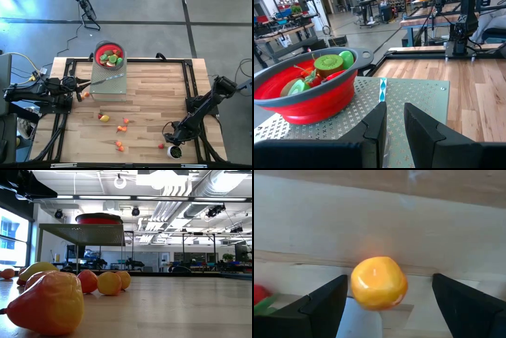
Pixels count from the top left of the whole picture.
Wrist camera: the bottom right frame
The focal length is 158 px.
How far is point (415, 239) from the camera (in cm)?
9.1
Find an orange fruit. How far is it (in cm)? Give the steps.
Pixel: (378, 282)
Endpoints: (351, 289), (406, 277)
Span in pixels = √((406 − 351)² + (289 − 277)²) = 56 px
Physical span ≈ 3.0 cm
Distance from the camera = focal length × physical span ÷ span in pixels = 158 × 3.0 ÷ 56 = 8.5 cm
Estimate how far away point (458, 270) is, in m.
0.107
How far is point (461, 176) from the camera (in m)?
0.068
